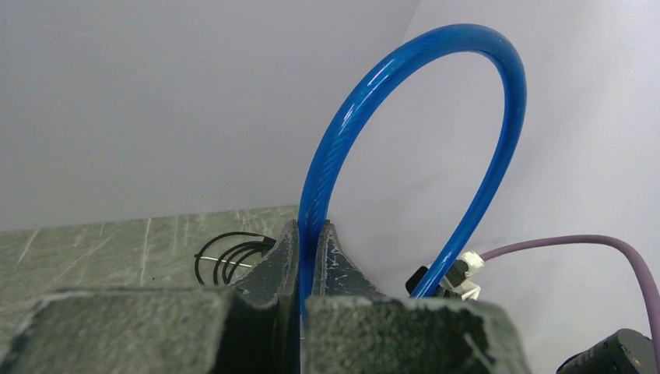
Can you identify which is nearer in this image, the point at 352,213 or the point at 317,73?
the point at 317,73

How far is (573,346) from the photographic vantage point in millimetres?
438

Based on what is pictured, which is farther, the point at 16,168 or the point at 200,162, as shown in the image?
the point at 200,162

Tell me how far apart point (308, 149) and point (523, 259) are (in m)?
0.424

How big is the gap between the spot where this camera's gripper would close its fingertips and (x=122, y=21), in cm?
40.3

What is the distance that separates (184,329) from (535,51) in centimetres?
55.5

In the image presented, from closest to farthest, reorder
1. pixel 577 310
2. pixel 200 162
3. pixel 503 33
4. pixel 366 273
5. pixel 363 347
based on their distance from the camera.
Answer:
pixel 363 347 → pixel 577 310 → pixel 503 33 → pixel 200 162 → pixel 366 273

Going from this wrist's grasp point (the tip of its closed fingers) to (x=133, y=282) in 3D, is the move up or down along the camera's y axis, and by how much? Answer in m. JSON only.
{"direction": "down", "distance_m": 0.119}

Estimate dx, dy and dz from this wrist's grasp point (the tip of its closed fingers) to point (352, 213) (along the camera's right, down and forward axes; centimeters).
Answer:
(5.9, 3.8, 60.3)

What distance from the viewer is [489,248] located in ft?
1.704

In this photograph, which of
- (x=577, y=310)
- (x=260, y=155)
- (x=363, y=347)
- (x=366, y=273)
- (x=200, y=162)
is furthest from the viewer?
(x=366, y=273)

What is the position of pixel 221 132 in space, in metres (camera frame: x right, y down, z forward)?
(-0.179, -0.095, 0.559)

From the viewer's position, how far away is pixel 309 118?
0.639 meters

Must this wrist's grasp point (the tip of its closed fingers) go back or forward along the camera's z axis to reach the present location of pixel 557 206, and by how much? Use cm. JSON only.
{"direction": "forward", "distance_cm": 29.5}

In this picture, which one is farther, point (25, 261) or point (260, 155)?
point (260, 155)

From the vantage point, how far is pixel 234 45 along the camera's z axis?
1.570ft

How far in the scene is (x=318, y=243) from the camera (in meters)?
0.114

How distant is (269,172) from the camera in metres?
0.676

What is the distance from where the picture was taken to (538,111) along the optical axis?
0.456m

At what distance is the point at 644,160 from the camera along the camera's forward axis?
1.239 ft

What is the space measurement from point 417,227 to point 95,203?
541 mm

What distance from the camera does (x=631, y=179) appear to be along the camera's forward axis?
0.386m

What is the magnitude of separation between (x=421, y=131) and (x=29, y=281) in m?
0.623

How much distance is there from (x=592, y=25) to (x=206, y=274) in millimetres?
636

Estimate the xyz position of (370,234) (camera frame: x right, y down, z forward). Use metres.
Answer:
(0.087, 0.095, 0.713)

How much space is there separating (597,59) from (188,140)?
57.4 cm

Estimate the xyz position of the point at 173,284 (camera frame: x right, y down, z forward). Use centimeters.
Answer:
(-23.7, 14.5, 51.0)
